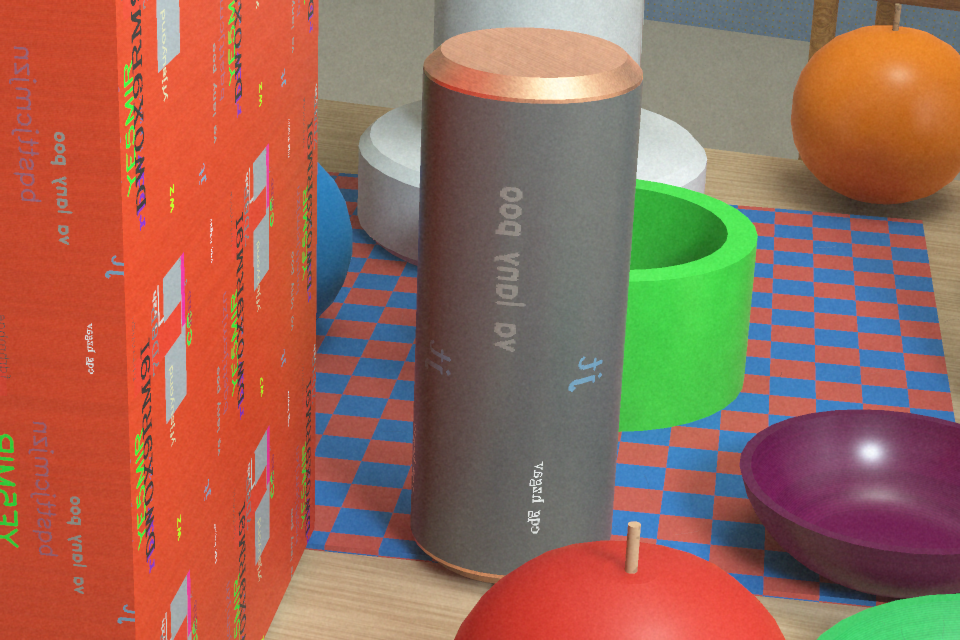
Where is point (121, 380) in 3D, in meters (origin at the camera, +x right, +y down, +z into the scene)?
(-0.063, 0.011, 0.365)

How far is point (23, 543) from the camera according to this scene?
14.98 inches

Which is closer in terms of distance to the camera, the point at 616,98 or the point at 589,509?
the point at 616,98

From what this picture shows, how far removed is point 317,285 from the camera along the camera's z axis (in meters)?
0.64

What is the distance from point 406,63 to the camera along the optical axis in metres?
3.60

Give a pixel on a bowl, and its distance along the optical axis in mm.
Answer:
[862, 497], 569 mm

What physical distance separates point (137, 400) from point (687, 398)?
276mm

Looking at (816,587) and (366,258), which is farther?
(366,258)

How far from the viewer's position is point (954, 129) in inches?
30.72

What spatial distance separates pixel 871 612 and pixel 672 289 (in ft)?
0.49

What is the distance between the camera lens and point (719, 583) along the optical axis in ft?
1.34

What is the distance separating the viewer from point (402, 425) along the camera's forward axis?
614 millimetres

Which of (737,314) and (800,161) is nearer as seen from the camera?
(737,314)

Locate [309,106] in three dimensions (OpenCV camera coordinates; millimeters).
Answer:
(-41, -51, 497)

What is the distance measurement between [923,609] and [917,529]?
79mm

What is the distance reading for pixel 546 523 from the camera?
1.705 feet

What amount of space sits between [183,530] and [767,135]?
2.95m

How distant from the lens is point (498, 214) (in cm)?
48.8
